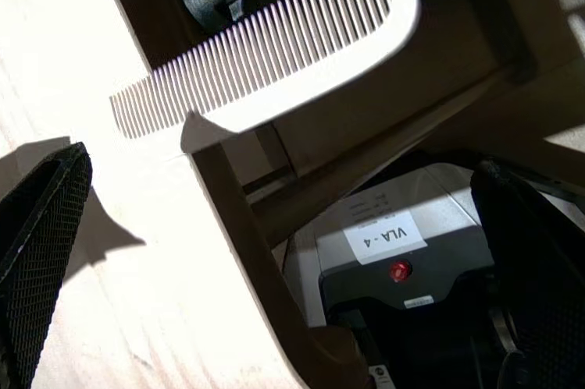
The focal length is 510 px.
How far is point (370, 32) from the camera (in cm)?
11.5
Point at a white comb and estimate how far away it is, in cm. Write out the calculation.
Pixel: (298, 48)
Edges: (246, 17), (296, 107)
Span in the image = √((296 - 246)² + (107 - 17)²) = 103 px
True span ≈ 2.8 cm
Depth = focal length · true span / span in the image = 510 · 2.8 / 103 = 13.9 cm
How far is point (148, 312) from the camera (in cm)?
19.0
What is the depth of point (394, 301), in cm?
73.6
